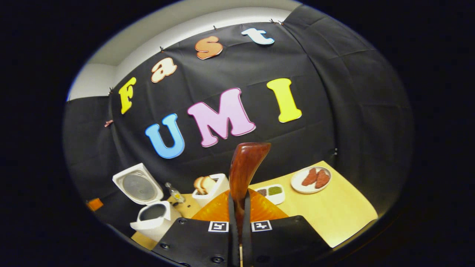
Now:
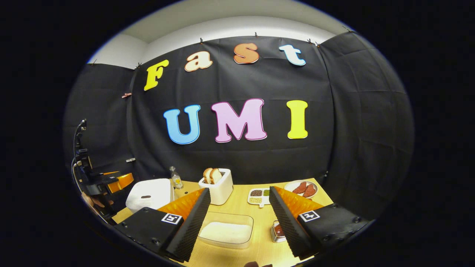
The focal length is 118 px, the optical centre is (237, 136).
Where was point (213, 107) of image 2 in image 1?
[189, 111]
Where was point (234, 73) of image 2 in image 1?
[201, 70]
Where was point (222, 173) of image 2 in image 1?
[216, 180]
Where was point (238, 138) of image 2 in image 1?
[225, 136]
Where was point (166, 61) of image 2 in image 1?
[133, 79]
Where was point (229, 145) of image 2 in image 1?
[218, 147]
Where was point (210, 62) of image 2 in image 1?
[174, 67]
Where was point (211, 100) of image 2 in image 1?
[185, 105]
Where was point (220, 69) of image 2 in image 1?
[186, 70]
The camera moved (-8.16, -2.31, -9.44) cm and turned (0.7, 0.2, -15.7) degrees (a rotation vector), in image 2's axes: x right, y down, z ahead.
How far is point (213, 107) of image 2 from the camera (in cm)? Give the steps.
Same point in image 1: (189, 111)
Lens distortion: too large to triangulate
Depth ≈ 78.5 cm
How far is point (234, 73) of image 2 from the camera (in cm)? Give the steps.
Same point in image 1: (201, 70)
Lens distortion: too large to triangulate
Depth ≈ 73.4 cm
